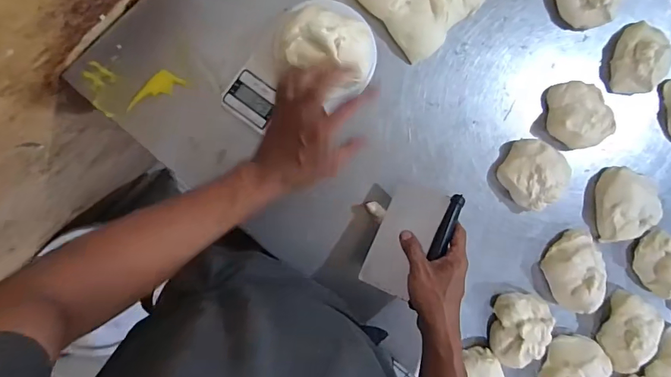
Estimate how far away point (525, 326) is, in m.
0.590
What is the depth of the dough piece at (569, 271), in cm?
63.0
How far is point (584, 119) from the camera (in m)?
0.616
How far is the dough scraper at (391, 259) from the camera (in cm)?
55.1
